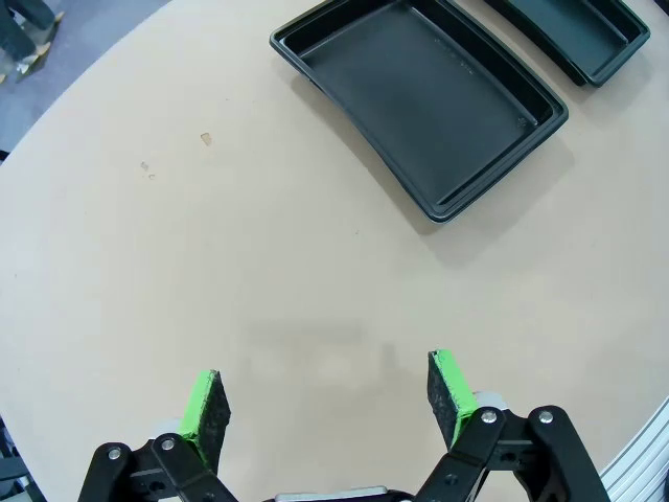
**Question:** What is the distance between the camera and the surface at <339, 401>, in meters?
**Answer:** Around 0.239 meters.

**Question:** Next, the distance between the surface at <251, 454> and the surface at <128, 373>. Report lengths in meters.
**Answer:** Around 0.113 meters.

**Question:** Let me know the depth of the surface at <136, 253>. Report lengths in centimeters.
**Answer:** Around 26.6 centimeters.

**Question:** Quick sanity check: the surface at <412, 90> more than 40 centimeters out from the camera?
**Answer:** No.

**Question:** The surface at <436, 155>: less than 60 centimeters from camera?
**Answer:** Yes.

